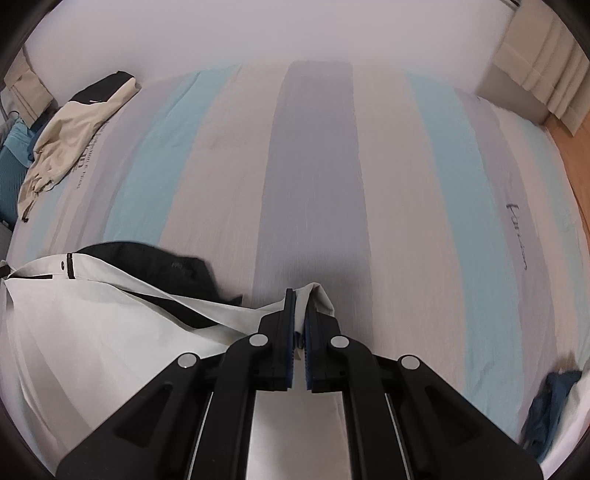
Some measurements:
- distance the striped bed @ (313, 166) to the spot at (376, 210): 4.5 inches
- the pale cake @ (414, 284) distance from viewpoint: no pale cake in this image
